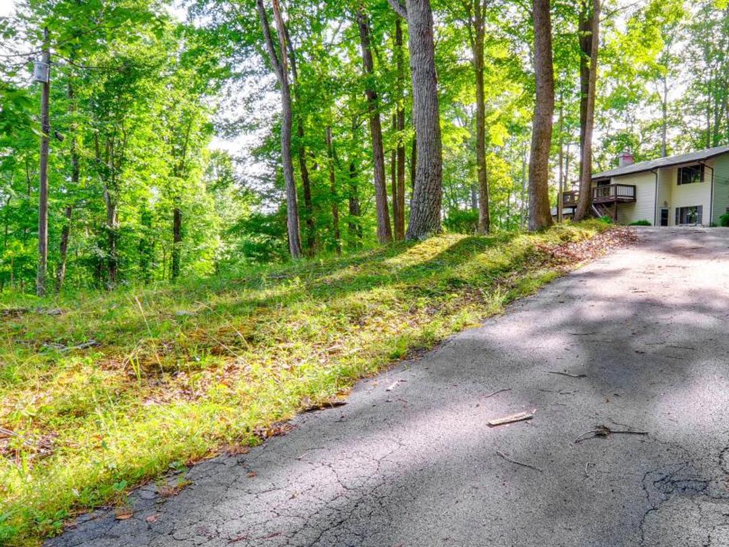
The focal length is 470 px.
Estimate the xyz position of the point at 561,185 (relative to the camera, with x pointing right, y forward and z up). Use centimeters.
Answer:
(1476, 3214, 650)

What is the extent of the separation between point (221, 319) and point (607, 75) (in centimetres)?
1518

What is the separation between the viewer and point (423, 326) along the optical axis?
5169 mm

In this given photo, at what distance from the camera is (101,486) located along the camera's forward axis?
2.93m

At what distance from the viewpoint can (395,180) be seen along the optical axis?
2006cm

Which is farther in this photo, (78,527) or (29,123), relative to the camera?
(29,123)

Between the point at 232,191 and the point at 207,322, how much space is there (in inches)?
631

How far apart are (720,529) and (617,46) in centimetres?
1566

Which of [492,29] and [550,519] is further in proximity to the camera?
[492,29]

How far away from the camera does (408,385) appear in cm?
389

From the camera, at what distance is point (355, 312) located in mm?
5526

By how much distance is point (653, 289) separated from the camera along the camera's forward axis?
621 cm

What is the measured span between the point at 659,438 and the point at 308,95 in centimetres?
1406

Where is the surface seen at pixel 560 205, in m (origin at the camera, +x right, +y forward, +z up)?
(11.08, 24.31, 3.82)

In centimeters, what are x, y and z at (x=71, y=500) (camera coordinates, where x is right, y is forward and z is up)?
(-141, 281, -115)

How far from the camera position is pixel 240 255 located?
2667 centimetres

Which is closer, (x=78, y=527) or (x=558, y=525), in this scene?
(x=558, y=525)

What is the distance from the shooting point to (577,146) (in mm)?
34484

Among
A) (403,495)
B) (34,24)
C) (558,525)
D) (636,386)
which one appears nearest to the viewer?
(558,525)

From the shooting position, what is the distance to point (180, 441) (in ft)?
10.8

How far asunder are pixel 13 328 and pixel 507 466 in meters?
4.99

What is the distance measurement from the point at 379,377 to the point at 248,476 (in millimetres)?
1480

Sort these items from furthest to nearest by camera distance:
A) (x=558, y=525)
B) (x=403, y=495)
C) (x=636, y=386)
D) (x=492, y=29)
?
1. (x=492, y=29)
2. (x=636, y=386)
3. (x=403, y=495)
4. (x=558, y=525)
